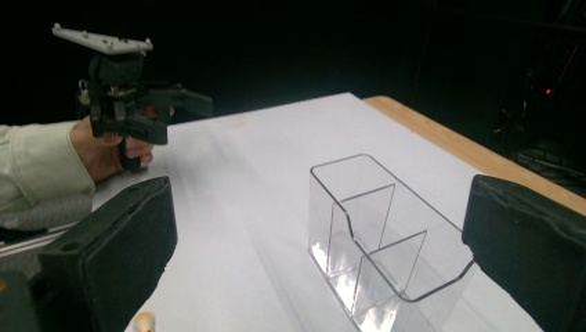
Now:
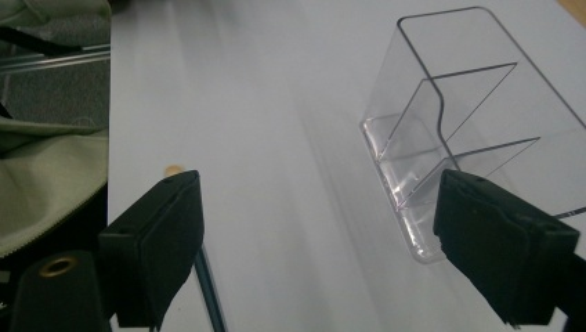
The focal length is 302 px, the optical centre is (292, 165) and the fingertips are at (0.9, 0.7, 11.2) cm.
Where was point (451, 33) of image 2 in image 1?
[349, 173]
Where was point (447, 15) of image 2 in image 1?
[342, 162]
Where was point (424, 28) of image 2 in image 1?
[329, 172]
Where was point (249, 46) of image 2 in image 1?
[211, 200]
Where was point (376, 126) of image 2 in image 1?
[318, 248]
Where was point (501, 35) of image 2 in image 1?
[379, 169]
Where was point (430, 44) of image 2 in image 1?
[337, 182]
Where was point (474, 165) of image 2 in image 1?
[395, 256]
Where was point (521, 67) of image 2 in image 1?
[397, 186]
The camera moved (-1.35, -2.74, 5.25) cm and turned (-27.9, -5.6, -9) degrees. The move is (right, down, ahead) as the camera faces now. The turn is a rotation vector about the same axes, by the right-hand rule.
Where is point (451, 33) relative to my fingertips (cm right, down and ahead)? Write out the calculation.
Same point in image 1: (349, 173)
Lens distortion: small
Without the rotation = (349, 173) rotated by (27.9, 5.6, 9) degrees = (399, 27)
Parallax in x = 399 - 451 = -52 px
Pixels from centre = 399 - 292 = 107 px
Depth = (focal length * move right - pixels from centre * move ahead) / parallax = (302 * (-1.35) - 107 * 5.25) / (-52) = (-407.7 - 561.75) / (-52) = -969.45 / (-52) = 18.6 cm
Right of the camera ≈ 9.9 cm
Down from the camera ≈ -8.3 cm
From the fingertips = (right, down, depth) - fingertips = (9.9, -8.3, 18.6) - (0.9, 0.7, 11.2) = (9.0, -9.0, 7.4) cm
Would the fingertips close on that exact spot? no
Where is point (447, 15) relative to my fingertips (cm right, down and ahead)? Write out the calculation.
Same point in image 1: (342, 162)
Lens distortion: small
Without the rotation = (342, 162) rotated by (27.9, 5.6, 9) degrees = (395, 12)
Parallax in x = 395 - 447 = -52 px
Pixels from centre = 395 - 292 = 103 px
Depth = (focal length * move right - pixels from centre * move ahead) / parallax = (302 * (-1.35) - 103 * 5.25) / (-52) = (-407.7 - 540.75) / (-52) = -948.45 / (-52) = 18.2 cm
Right of the camera ≈ 9.4 cm
Down from the camera ≈ -9.2 cm
From the fingertips = (right, down, depth) - fingertips = (9.4, -9.2, 18.2) - (0.9, 0.7, 11.2) = (8.5, -9.9, 7.0) cm
Would the fingertips close on that exact spot? no
